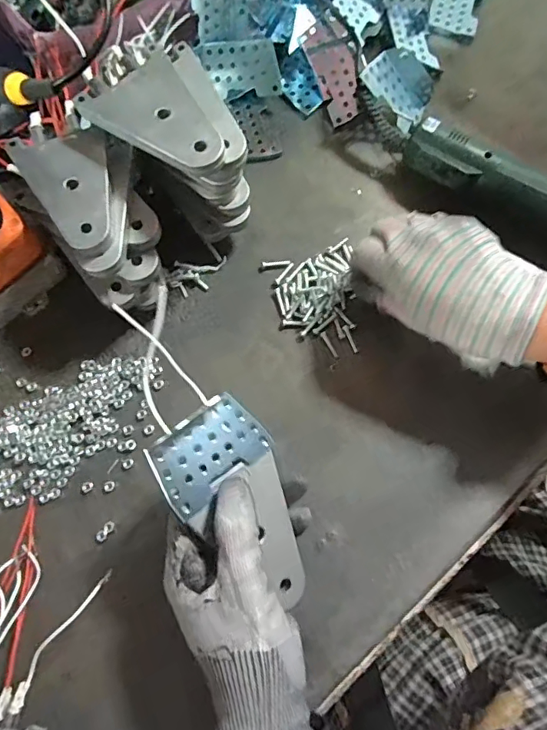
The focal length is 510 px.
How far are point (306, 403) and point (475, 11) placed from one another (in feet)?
1.410

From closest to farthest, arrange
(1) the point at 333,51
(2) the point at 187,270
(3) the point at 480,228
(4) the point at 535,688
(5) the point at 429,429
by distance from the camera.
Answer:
(4) the point at 535,688
(3) the point at 480,228
(5) the point at 429,429
(2) the point at 187,270
(1) the point at 333,51

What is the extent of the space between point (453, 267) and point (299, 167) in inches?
7.58

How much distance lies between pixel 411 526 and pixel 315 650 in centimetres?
10.0

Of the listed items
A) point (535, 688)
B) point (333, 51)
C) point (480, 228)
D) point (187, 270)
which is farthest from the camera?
point (333, 51)

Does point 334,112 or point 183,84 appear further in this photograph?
point 334,112

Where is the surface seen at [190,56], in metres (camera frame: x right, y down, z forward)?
(-0.057, -0.214, 0.353)

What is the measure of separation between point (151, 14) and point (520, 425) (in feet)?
1.437

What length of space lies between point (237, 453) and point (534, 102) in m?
0.430

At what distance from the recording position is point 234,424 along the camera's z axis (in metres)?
0.299

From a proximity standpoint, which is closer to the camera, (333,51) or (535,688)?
(535,688)

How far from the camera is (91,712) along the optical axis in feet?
1.058

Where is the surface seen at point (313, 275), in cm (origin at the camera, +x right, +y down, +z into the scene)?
(3.1, -7.1, 40.3)

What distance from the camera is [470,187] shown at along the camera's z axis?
39.8cm

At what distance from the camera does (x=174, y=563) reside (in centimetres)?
27.8

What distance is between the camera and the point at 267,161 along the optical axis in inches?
17.33

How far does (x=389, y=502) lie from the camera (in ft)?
1.142

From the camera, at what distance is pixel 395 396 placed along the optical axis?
0.374 meters

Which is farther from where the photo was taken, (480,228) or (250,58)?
(250,58)

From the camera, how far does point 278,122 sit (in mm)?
457

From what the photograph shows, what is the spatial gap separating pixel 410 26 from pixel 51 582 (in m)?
0.571

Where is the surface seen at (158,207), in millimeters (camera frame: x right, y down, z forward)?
(-96, -132, 426)

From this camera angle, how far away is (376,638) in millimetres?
326
